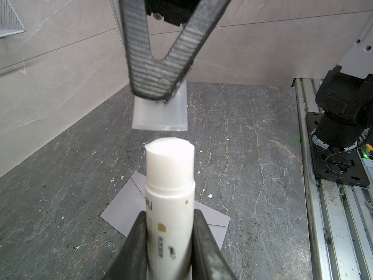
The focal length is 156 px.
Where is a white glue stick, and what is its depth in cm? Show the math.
Pixel: (170, 194)
Opposite edges: (145, 208), (194, 208)
Span in pixels = 194 − 145 = 49 px
Actual span ≈ 2.3 cm
Distance from the camera = focal length × actual span ÷ span in pixels = 156 × 2.3 ÷ 49 = 7.3 cm
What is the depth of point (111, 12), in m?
0.704
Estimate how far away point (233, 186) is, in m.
0.309
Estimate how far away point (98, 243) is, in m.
0.273
